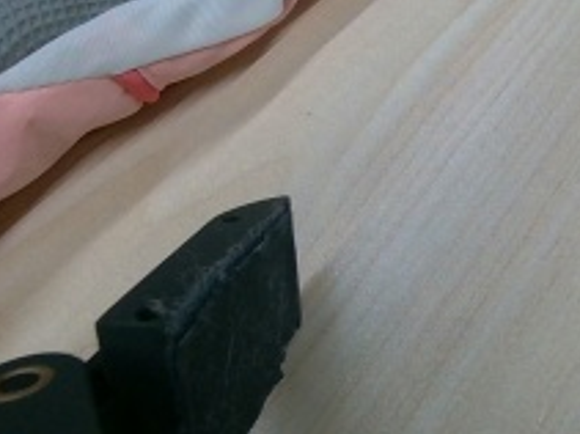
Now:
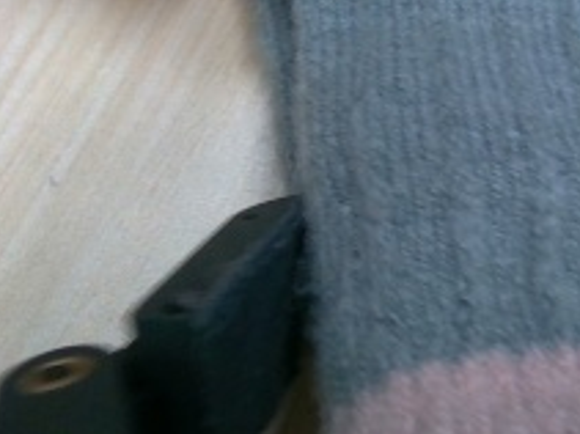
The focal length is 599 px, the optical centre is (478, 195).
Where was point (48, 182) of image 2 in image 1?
out of view
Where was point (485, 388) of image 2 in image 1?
out of view
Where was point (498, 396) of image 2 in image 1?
out of view
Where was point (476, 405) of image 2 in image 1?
out of view
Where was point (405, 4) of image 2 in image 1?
out of view
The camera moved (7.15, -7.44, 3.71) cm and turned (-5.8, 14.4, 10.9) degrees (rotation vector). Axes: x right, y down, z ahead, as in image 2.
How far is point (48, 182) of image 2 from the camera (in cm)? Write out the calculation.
Match in image 1: out of view, so can't triangulate
Depth by eye ≈ 10.7 cm
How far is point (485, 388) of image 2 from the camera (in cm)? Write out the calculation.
Match in image 1: out of view, so can't triangulate
Depth by eye ≈ 7.7 cm
